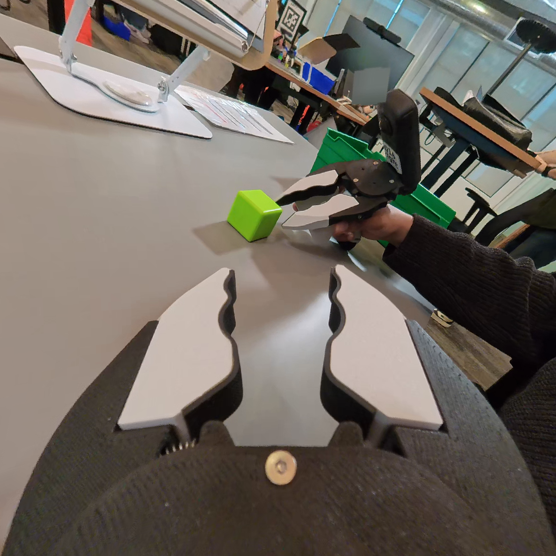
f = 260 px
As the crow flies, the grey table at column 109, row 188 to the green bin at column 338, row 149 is 0.410 metres.
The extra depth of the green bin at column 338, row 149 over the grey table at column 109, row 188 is 0.249 metres.
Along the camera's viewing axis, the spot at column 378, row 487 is 0.045 metres out.
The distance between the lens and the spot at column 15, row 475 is 0.108 metres.
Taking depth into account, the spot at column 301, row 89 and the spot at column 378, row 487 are 3.264 metres apart.
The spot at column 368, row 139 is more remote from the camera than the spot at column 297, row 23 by 0.585 metres.
